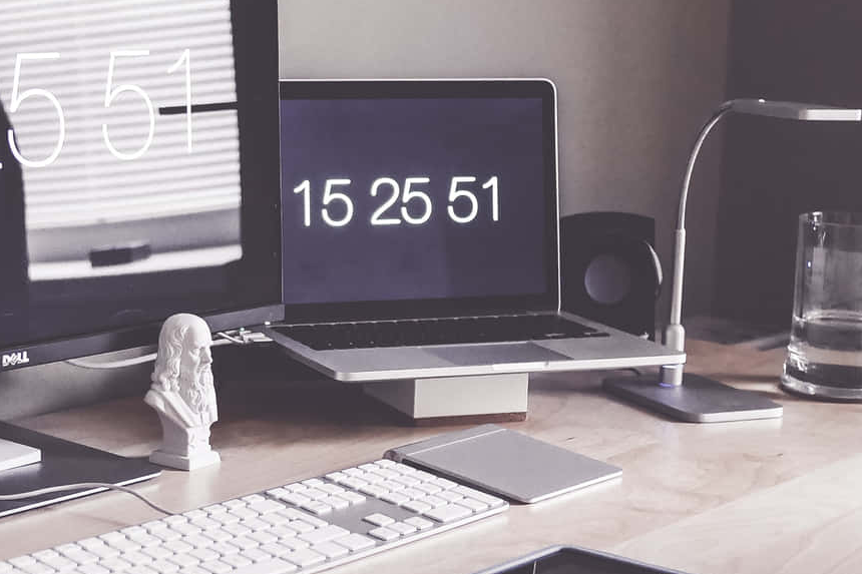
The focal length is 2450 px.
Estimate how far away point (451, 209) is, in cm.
212.5
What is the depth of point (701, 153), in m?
2.67
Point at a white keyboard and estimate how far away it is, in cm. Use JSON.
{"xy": [222, 549], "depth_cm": 159.2}
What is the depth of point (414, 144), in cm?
211.5
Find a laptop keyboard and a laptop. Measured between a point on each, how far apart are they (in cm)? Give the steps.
Laptop keyboard: pixel (436, 334), depth ≈ 207.4 cm
Laptop: pixel (428, 233), depth ≈ 211.8 cm
Gap across the image ≈ 8.5 cm
Depth gap = 211.8 - 207.4 = 4.4 cm
Distance = √(gap across the image² + depth gap²) = √(8.5² + 4.4²) = 9.6 cm
